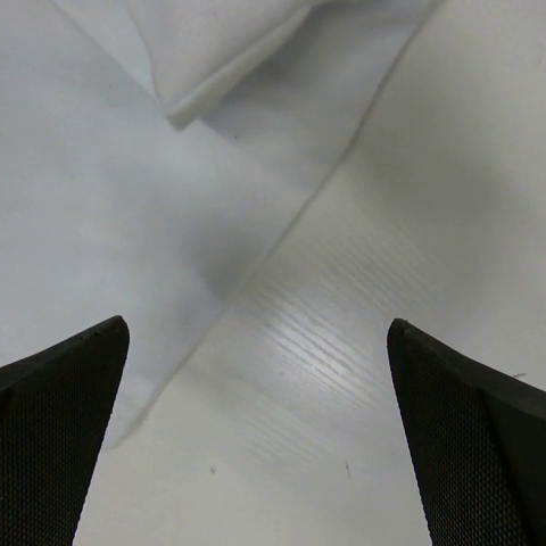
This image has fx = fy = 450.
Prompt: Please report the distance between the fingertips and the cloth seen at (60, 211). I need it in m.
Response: Approx. 0.090 metres

